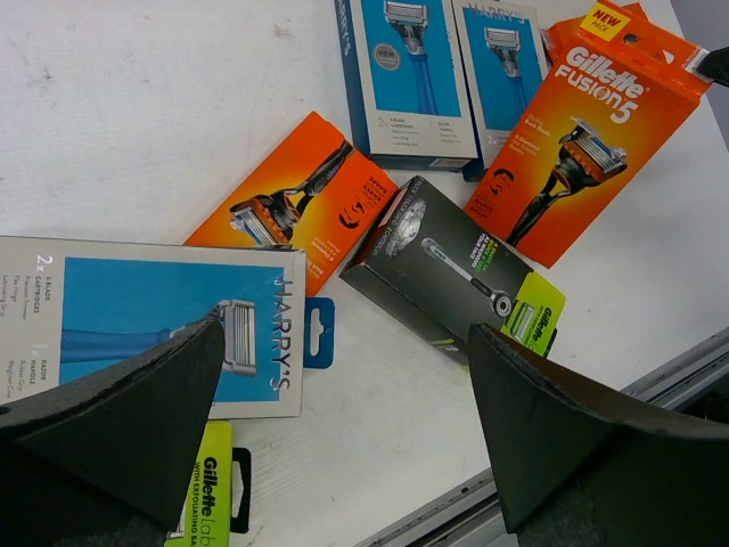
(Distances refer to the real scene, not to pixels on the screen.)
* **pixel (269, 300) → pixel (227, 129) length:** 165 mm
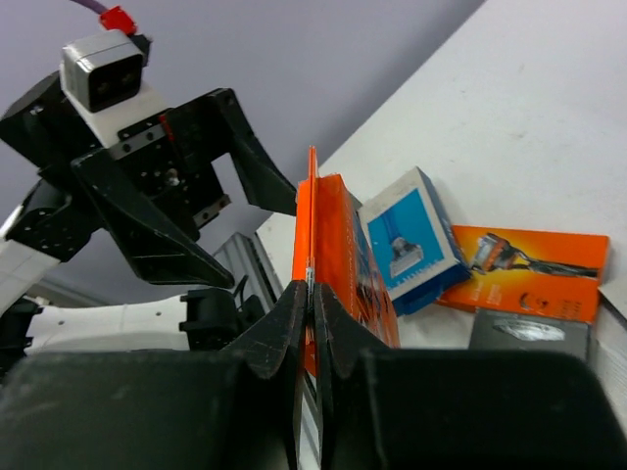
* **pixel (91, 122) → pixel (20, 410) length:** 275 mm
